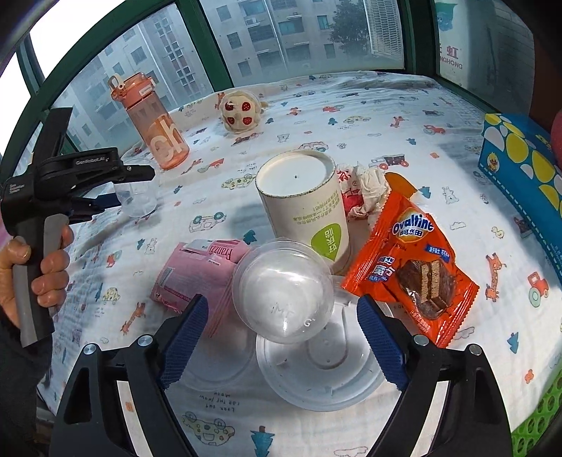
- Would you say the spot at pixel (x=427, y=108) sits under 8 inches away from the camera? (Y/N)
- N.
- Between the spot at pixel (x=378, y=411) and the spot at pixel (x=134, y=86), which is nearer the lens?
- The spot at pixel (x=378, y=411).
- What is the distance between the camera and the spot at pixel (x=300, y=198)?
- 4.8 inches.
